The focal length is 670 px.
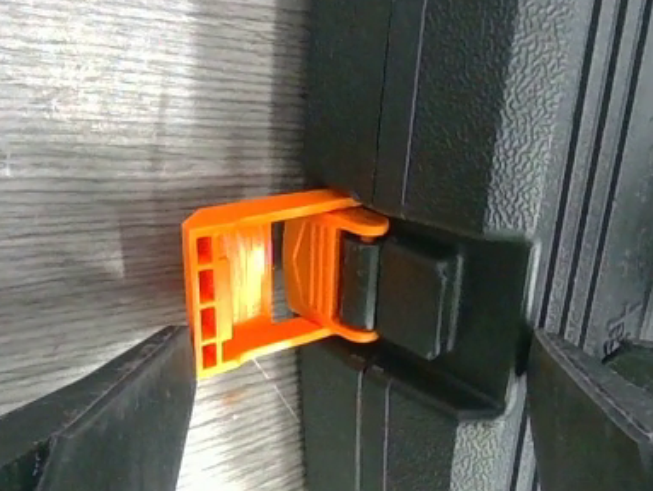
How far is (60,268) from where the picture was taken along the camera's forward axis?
0.451 ft

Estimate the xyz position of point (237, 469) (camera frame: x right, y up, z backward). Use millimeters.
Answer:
(-26, -65, -193)

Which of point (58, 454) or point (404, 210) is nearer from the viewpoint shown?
point (58, 454)

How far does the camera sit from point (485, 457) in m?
0.149

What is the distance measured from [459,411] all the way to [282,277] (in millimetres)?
54

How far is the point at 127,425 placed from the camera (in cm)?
10.7

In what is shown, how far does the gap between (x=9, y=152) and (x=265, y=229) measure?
2.10 inches

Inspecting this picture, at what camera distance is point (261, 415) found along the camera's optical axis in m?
0.193

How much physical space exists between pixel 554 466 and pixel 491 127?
0.204 feet

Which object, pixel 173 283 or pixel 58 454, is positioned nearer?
pixel 58 454

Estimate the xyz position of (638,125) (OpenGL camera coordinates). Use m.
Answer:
(0.071, 0.027, -0.149)

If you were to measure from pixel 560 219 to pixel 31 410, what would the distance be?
104mm

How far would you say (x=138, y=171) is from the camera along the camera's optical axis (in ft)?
0.469

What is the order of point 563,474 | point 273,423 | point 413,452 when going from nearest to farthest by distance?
point 563,474 → point 413,452 → point 273,423

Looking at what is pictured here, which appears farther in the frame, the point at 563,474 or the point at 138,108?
the point at 138,108

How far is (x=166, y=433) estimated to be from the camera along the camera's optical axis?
0.127 metres

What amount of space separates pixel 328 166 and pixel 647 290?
0.102 m

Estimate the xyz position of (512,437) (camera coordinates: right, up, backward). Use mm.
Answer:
(44, -45, -153)

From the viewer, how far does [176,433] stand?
0.438ft

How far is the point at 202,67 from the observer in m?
0.146

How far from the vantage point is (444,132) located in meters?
0.129

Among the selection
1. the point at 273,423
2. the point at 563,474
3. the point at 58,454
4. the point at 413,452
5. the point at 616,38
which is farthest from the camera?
the point at 273,423

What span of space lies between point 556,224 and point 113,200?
0.093m
